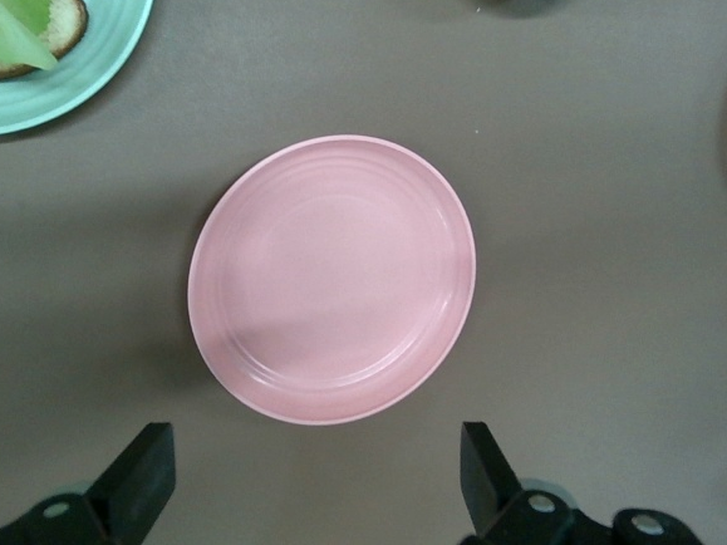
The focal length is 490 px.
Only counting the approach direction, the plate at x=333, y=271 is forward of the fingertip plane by 7.1 in.
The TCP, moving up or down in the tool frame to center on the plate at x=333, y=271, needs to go 1.2 in up.
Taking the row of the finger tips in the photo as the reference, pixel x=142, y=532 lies below it.
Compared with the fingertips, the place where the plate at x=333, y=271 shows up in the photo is higher.
